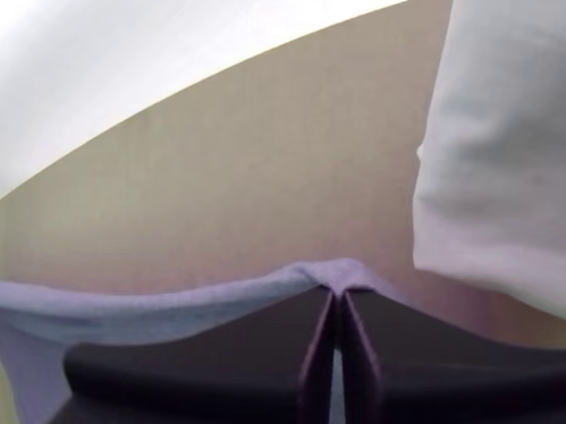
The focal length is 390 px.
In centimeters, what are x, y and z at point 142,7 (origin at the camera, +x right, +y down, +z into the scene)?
(-12.3, -16.6, 27.8)

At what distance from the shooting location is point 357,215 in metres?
0.22

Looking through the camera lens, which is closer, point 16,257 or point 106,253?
point 106,253

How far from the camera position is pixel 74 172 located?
39.2cm

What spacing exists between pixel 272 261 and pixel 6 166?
1.691 feet

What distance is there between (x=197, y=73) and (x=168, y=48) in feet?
0.12

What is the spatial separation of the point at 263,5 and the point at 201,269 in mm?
210

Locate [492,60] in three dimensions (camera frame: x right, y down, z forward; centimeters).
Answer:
(6.1, -4.5, 9.7)

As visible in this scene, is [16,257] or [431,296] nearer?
[431,296]

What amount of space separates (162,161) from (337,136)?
0.15 meters

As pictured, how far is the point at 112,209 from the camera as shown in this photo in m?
0.34

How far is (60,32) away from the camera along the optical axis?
28.6 centimetres

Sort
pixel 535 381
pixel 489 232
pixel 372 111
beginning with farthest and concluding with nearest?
pixel 372 111
pixel 489 232
pixel 535 381

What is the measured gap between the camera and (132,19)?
28.9 cm

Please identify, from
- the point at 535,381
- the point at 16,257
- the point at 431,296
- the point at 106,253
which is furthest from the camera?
the point at 16,257

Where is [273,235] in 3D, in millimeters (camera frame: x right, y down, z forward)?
(-6, 15, 250)

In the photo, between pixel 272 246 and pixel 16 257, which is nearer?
pixel 272 246

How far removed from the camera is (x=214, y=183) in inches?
11.07

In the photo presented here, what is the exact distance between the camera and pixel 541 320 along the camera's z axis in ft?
0.54

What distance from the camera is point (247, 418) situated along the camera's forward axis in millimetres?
39

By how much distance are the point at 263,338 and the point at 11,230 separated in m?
0.58

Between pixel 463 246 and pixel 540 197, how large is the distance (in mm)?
29

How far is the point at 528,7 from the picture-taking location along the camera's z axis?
84 mm
